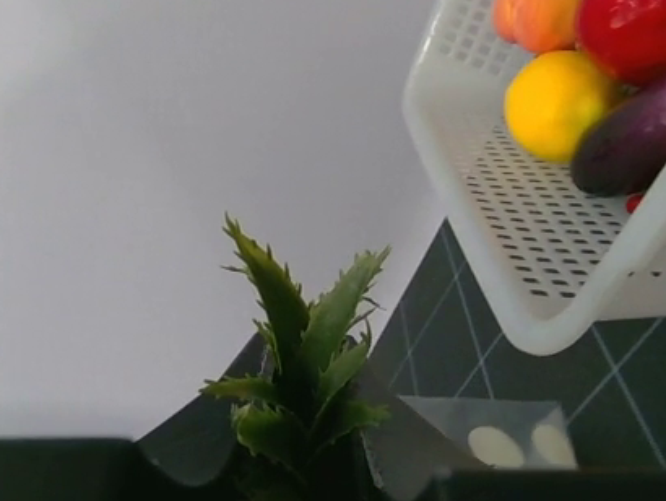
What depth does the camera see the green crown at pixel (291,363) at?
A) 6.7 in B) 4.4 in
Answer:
B
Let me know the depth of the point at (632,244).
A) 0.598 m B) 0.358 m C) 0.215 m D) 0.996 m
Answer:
C
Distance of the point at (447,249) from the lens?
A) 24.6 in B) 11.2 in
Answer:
A
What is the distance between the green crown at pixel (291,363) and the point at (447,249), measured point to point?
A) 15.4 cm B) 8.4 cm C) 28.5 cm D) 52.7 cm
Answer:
D
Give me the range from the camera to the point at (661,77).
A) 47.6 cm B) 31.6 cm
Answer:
B
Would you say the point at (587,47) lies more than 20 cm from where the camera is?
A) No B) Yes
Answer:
B
